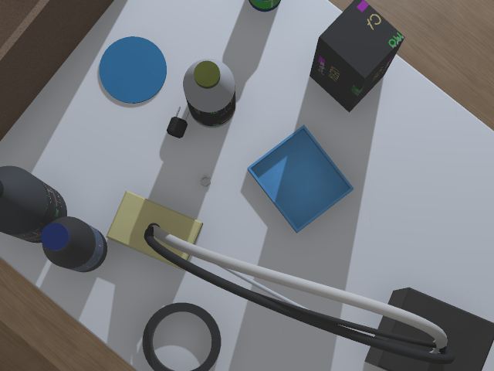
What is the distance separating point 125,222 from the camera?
149.3cm

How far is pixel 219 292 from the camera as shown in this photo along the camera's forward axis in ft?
4.96

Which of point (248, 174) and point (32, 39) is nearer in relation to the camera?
point (32, 39)

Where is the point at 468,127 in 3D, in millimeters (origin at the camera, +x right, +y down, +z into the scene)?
(288, -75, 1535)

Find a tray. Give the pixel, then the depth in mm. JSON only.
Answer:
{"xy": [300, 178], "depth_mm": 1525}

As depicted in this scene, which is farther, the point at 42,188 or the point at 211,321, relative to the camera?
the point at 211,321

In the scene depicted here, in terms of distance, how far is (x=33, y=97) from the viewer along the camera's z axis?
1531 millimetres

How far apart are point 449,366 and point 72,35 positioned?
2.038 ft

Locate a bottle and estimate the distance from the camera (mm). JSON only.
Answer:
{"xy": [73, 244], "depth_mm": 1334}

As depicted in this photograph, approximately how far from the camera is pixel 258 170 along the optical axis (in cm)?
152.7

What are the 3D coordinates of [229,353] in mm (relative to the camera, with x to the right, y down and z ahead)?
(-22, 214, 1503)

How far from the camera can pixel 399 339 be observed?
1291 mm

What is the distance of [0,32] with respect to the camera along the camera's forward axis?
1548 mm

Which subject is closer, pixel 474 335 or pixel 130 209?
pixel 474 335

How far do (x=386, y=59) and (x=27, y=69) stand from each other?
432mm

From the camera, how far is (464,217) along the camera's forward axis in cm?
152.2

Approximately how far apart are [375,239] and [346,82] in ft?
0.75

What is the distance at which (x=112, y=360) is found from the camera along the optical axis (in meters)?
2.12

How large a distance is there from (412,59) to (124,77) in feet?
2.60
